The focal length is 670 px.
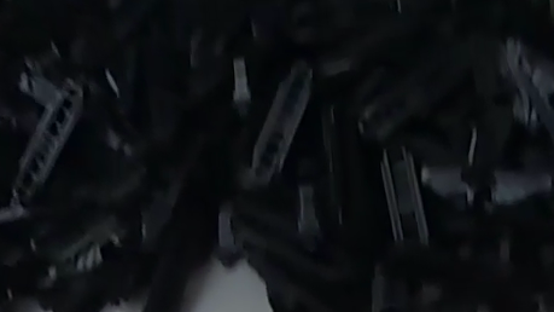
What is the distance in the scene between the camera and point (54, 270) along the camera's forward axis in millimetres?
405

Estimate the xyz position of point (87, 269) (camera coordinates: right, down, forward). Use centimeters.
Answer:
(-11.3, 6.7, 40.4)

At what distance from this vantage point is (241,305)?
403 millimetres

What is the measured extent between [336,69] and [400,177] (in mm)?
75

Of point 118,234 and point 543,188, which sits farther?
point 118,234

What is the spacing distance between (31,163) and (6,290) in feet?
0.247

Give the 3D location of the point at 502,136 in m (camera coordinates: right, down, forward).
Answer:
(0.132, -0.012, 0.390)

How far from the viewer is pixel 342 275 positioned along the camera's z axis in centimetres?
36.6

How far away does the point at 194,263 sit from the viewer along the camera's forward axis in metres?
0.406

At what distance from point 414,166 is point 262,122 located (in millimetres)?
94

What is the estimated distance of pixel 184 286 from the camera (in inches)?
15.71

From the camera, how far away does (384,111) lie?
0.401 meters

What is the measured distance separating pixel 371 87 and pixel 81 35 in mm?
177

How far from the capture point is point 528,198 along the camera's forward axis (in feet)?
1.223

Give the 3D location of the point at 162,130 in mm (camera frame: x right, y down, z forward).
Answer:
(-68, -15, 403)

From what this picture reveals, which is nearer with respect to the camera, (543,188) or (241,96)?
(543,188)

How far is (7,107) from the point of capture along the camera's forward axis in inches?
16.22

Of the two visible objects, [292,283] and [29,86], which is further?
[29,86]

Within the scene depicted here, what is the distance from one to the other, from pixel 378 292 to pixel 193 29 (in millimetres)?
198

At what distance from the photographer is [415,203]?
1.282 feet

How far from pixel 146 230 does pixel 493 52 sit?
23.7 centimetres
